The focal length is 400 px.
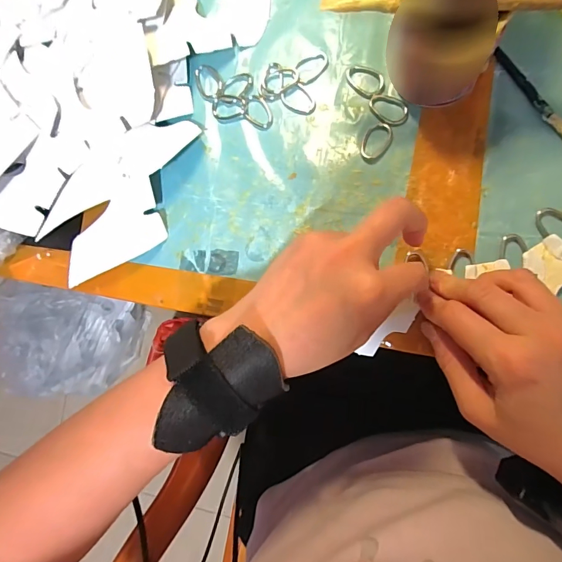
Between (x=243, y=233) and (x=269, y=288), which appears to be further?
(x=243, y=233)

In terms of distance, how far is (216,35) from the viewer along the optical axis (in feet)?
0.992

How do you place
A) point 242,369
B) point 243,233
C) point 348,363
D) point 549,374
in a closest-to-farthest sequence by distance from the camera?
point 549,374 < point 242,369 < point 243,233 < point 348,363

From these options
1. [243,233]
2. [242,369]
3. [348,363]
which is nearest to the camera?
[242,369]

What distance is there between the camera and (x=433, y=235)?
27.8 cm

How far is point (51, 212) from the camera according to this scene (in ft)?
1.109

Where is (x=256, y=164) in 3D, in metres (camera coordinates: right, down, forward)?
(-0.019, -0.091, 0.309)

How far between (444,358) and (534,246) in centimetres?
10.0

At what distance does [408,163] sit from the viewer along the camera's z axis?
11.09 inches

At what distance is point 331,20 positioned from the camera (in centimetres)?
29.6

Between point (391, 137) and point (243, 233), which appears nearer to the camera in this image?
point (391, 137)

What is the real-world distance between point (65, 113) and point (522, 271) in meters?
0.332

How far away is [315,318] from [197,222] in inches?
5.91

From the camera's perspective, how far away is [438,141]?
27.6 centimetres

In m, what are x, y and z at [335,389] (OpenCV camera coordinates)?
(0.060, 0.120, 0.438)

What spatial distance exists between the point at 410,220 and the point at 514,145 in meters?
0.114

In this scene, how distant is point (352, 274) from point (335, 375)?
259 millimetres

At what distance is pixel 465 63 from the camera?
217 mm

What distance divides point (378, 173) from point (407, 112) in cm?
4.9

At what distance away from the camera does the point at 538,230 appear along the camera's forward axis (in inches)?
10.29

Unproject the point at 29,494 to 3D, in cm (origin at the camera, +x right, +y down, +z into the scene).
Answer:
(-13.6, 11.5, 22.3)

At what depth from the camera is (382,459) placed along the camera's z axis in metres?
0.350

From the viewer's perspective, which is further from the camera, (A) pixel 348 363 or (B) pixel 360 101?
(A) pixel 348 363
